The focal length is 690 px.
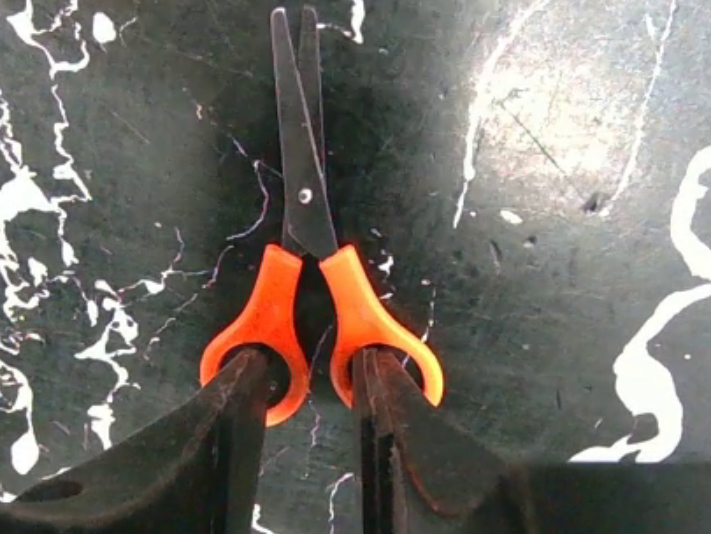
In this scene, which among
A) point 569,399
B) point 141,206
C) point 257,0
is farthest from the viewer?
point 569,399

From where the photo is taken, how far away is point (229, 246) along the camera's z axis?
13.7 centimetres

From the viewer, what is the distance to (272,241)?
13.6 cm

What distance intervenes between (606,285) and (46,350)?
121 mm

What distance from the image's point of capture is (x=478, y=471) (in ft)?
0.26

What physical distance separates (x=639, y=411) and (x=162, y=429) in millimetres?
109

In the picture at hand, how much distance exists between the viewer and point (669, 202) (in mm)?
128

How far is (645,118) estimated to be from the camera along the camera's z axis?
12.1 cm

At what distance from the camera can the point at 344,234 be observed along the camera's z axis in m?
0.14

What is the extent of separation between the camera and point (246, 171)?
0.13m

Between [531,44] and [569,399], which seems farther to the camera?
[569,399]

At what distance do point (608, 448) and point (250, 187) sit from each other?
102mm

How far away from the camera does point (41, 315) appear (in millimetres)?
148

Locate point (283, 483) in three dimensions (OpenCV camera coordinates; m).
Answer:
(-0.018, 0.054, 0.172)

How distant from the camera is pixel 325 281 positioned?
13.9cm

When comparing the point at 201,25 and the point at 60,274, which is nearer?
the point at 201,25

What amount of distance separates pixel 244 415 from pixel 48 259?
2.31 inches

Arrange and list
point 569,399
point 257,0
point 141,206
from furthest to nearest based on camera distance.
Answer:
point 569,399 → point 141,206 → point 257,0

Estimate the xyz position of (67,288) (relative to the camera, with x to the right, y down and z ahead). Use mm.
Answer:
(-61, 5, 144)

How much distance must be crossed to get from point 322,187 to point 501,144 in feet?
0.11

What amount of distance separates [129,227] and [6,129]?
28 mm

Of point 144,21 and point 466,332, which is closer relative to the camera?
point 144,21

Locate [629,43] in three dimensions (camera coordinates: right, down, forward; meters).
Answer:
(0.045, -0.037, 0.114)
